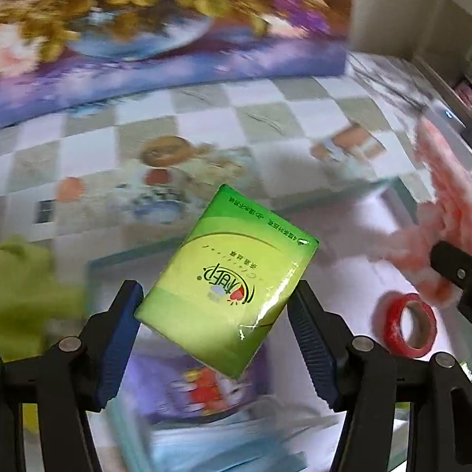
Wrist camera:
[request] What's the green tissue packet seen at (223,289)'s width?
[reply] 0.044 m
